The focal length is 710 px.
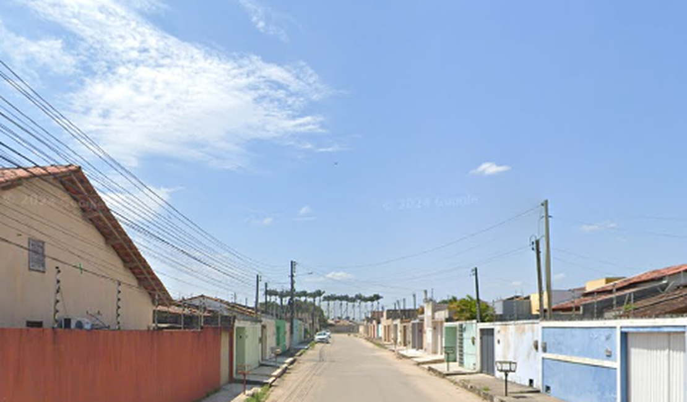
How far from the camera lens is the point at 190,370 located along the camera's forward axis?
20594mm

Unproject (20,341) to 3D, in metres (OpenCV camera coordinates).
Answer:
(-4.44, 1.92, 9.77)

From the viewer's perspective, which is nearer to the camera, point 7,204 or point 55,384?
point 55,384

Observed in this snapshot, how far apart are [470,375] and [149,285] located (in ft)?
52.9

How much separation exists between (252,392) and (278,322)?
30.2 meters

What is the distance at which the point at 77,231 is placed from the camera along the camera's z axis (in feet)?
59.4

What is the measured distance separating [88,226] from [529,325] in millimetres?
16025

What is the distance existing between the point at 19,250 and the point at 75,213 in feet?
9.81

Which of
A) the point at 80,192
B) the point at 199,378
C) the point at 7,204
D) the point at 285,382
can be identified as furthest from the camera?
the point at 285,382

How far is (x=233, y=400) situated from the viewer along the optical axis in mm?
22234

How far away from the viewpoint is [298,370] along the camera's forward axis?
37.7 metres

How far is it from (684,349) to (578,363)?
20.1ft

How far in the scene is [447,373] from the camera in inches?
1340

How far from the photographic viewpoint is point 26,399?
988 centimetres

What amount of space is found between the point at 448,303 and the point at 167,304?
36611 millimetres

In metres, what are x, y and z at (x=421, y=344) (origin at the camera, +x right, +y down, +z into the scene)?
(6.79, 12.52, 62.16)

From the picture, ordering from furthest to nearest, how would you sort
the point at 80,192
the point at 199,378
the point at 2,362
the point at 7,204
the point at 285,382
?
the point at 285,382
the point at 199,378
the point at 80,192
the point at 7,204
the point at 2,362

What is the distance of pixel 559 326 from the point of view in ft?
73.9

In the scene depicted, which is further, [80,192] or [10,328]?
[80,192]

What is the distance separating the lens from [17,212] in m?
14.6

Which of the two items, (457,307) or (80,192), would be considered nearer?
(80,192)

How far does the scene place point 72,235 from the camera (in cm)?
1775

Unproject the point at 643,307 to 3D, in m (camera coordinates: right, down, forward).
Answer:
(8.66, 3.08, 20.50)
